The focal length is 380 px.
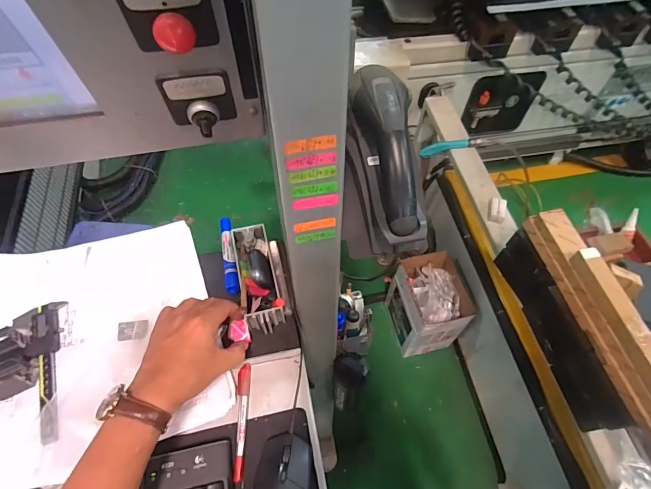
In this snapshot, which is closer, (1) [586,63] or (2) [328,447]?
(2) [328,447]

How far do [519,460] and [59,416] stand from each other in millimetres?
1286

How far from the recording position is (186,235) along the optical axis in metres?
0.61

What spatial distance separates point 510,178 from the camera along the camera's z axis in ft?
6.44

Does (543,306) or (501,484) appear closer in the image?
(543,306)

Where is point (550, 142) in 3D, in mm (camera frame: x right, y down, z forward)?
(1216, -551, 2003)

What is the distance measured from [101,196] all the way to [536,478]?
2.21 metres

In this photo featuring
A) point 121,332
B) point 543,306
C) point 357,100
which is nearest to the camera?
point 357,100

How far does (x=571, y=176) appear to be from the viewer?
2312 millimetres

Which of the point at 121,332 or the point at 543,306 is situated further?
the point at 543,306

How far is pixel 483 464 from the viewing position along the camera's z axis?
4.561 ft

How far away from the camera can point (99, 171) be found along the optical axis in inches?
84.08

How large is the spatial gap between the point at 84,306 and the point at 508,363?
3.688 feet

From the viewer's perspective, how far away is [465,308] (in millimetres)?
1404

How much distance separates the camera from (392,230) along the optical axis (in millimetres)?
397

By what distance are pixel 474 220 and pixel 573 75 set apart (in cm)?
95.4

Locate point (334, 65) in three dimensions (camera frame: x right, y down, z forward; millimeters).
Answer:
(6, -123, 264)

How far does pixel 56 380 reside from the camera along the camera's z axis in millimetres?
473

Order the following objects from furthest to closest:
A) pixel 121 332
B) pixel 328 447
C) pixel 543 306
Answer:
pixel 328 447
pixel 543 306
pixel 121 332

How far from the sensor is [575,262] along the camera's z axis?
74.1cm

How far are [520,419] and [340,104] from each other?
3.911ft

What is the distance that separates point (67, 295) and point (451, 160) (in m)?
1.06

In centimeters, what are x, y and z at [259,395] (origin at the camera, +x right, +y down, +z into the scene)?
(-8.4, 19.5, 48.8)
